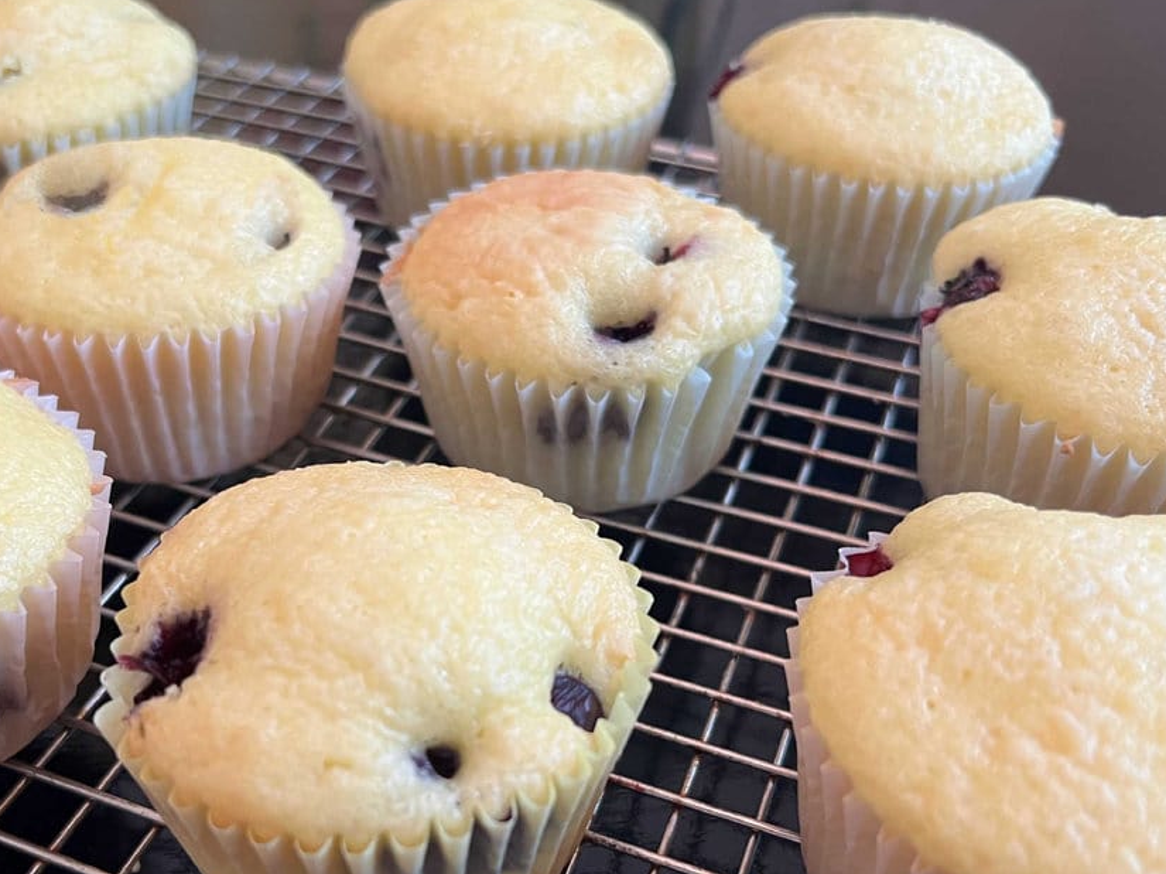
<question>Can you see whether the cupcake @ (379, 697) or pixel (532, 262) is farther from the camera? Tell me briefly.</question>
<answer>That's pixel (532, 262).</answer>
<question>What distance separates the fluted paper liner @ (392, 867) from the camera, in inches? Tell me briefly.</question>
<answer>The depth is 8.6 inches.</answer>
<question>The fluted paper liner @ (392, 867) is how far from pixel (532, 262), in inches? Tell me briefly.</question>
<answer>4.6 inches</answer>
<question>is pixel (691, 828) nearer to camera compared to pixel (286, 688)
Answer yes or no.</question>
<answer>No.</answer>
